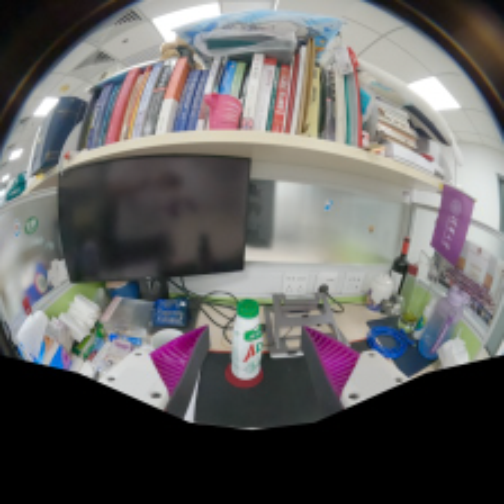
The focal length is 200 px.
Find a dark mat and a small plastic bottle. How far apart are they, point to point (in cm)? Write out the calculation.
Dark mat: at (253, 401), depth ≈ 31.8 cm
Small plastic bottle: at (248, 343), depth ≈ 33.0 cm
Gap in the image plane ≈ 14.6 cm
Depth gap = 33.0 - 31.8 = 1.2 cm
Total distance = √(gap in the image plane² + depth gap²) = √(14.6² + 1.2²) = 14.6 cm
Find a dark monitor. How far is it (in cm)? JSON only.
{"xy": [154, 217], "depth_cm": 43.6}
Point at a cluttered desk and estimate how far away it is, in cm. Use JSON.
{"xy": [361, 304], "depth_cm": 66.1}
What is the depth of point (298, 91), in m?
0.30
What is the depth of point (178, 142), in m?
0.30
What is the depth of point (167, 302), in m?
0.55
